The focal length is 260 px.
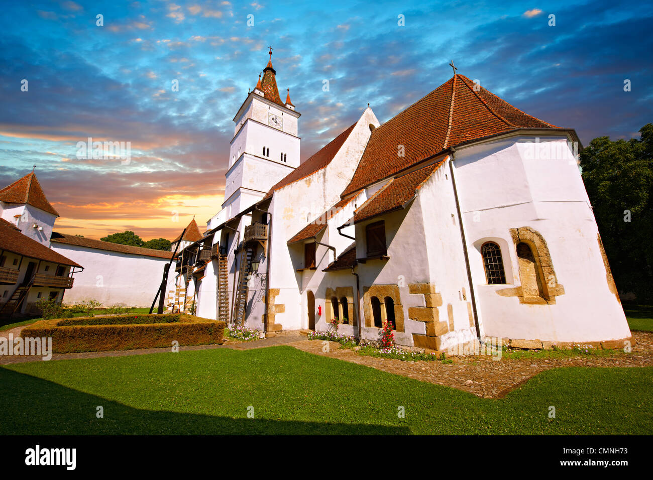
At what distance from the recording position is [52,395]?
522 cm

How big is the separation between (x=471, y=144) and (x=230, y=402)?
12.4 m

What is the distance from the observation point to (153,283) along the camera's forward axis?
121 ft

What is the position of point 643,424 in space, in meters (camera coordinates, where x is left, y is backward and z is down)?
(-4.65, -3.75, 2.71)

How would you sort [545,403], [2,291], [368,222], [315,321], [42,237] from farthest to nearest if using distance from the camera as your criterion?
[42,237] > [2,291] > [315,321] > [368,222] > [545,403]

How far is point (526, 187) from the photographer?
970 centimetres

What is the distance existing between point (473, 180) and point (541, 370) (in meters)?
7.27

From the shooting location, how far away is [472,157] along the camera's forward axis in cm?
1104

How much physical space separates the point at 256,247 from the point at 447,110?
13694 millimetres

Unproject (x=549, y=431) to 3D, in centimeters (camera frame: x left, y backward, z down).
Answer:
(-327, -375, 280)

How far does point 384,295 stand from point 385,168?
25.2 ft

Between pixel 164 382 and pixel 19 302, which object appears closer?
pixel 164 382

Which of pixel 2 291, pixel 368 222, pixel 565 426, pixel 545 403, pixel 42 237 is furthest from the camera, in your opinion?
pixel 42 237

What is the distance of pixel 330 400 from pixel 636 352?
1019cm

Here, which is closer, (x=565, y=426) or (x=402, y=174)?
(x=565, y=426)

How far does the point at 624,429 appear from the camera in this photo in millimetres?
3646

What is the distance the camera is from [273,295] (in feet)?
47.4

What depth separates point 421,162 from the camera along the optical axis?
12.0m

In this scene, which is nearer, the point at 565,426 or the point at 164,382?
the point at 565,426

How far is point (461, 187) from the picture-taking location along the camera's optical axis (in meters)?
11.2

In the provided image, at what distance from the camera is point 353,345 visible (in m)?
10.9

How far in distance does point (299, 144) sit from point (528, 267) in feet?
93.8

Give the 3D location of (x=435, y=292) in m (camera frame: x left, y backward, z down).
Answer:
(-3.76, -8.81, 1.83)
